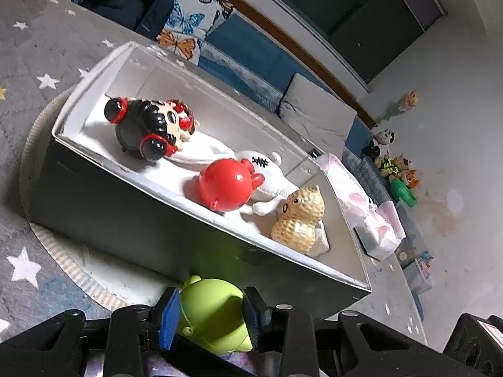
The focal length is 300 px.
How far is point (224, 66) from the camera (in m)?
1.721
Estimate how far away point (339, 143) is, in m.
2.016
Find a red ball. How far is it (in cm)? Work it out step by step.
Pixel: (228, 182)
Opposite edges: (209, 165), (245, 202)
Apparent size = sqrt((245 - 209)^2 + (202 - 165)^2) = 52 px
Physical size: about 4.6 cm
Distance from the camera = focal length * physical size / apparent size = 300 * 4.6 / 52 = 26.5 cm
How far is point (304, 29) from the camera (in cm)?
210.4
